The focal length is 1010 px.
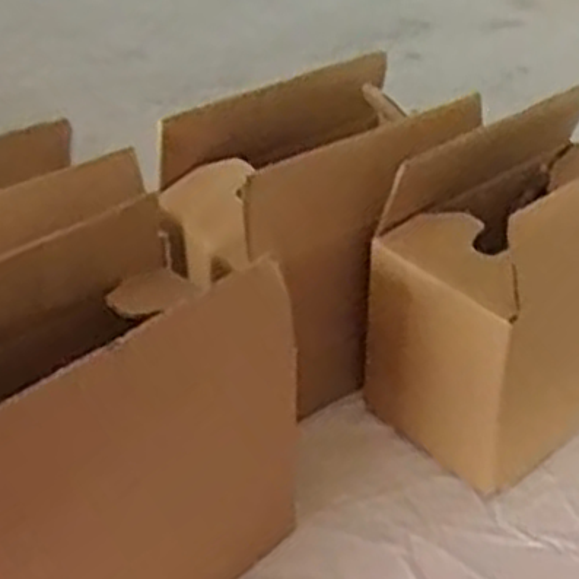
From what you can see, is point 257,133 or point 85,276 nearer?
point 85,276

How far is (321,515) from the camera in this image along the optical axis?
0.523 meters

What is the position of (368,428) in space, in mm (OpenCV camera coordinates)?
(44, 78, 577)

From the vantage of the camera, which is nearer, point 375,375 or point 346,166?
point 346,166

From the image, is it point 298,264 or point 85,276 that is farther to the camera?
point 298,264

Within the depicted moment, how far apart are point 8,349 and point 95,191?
0.319ft

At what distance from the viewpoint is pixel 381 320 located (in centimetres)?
53.8

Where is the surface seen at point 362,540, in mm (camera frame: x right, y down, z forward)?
(36, 125, 511)

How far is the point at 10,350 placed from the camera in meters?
0.448

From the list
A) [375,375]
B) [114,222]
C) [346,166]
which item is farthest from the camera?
[375,375]

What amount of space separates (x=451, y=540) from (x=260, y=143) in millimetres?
242

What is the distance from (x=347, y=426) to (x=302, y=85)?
198mm

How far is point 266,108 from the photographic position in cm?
57.4

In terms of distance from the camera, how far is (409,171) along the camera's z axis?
51.3 centimetres

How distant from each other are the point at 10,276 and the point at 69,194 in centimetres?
7.8

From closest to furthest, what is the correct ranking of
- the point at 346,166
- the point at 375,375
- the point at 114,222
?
the point at 114,222 < the point at 346,166 < the point at 375,375

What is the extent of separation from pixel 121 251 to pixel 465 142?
0.188 meters

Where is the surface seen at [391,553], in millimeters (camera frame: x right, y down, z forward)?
(50, 129, 505)

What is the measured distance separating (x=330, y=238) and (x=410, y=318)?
58mm

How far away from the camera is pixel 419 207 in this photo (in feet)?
1.770

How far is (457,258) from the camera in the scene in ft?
1.683

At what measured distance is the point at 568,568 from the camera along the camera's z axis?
1.628 feet

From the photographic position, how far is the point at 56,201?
0.490m
